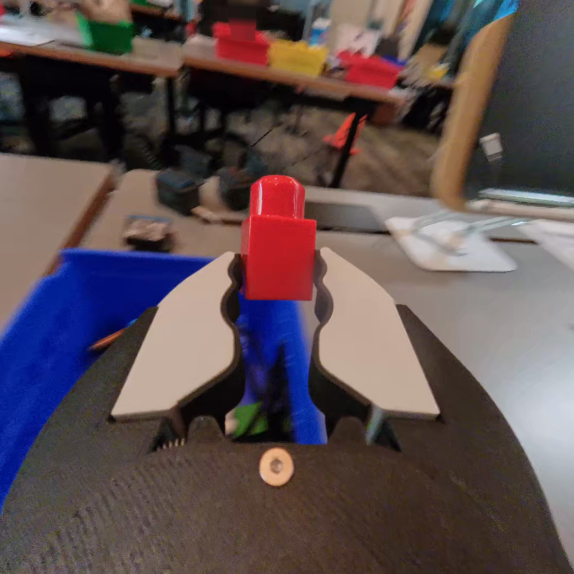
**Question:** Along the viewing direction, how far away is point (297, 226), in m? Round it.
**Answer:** It's roughly 0.13 m from the lens.

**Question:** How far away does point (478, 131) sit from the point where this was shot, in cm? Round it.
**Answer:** About 37 cm.

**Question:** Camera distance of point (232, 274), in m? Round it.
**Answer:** Roughly 0.11 m from the viewpoint.

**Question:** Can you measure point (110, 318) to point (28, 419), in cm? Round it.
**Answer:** They're about 11 cm apart.

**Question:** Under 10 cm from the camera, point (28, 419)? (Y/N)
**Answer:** N.

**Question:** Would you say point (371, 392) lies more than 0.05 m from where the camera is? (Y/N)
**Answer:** Y.

